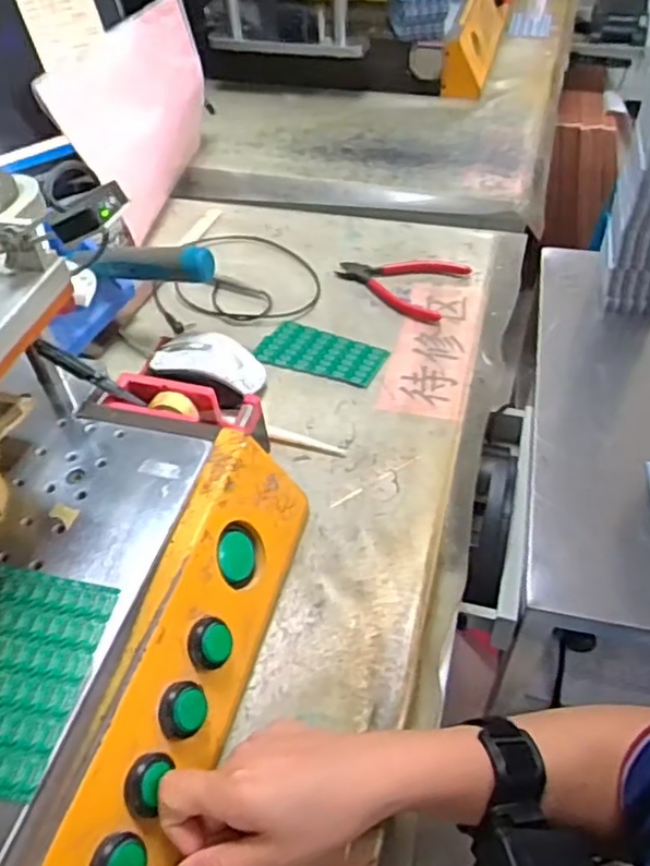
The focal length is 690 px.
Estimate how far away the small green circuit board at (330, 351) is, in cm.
69.9
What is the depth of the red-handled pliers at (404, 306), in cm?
76.9
